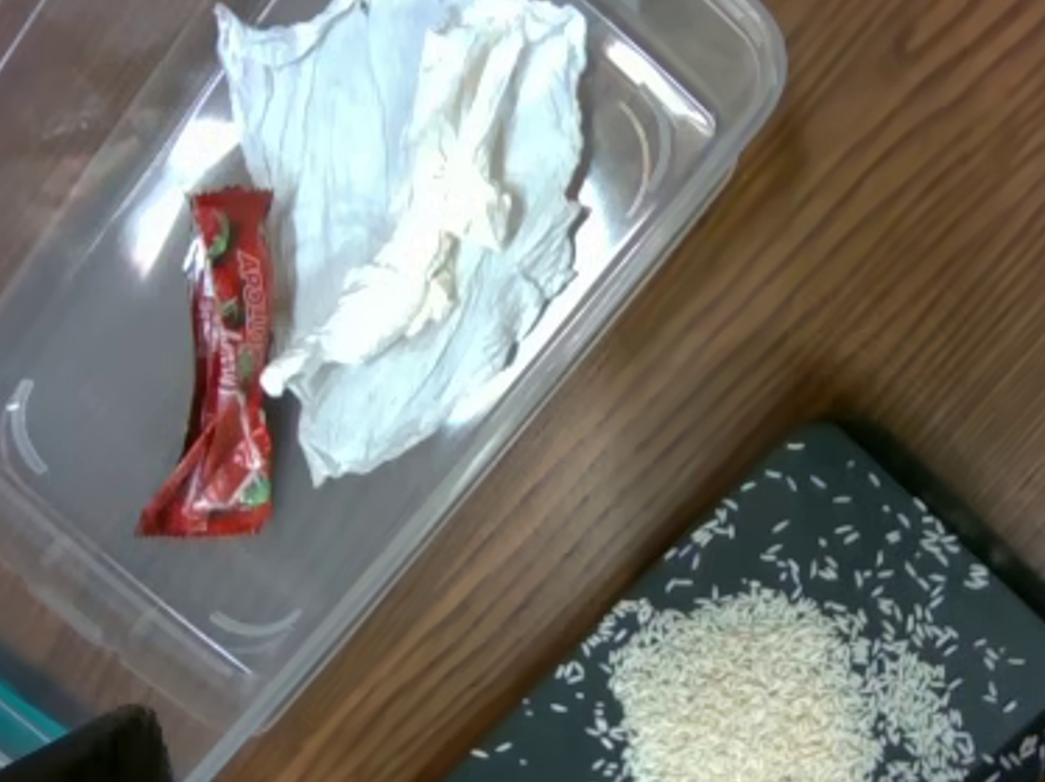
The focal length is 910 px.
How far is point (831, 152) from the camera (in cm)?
32.8
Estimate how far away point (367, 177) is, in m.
0.332
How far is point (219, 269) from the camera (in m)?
0.310
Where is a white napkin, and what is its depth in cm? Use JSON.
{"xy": [406, 96], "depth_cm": 32.4}
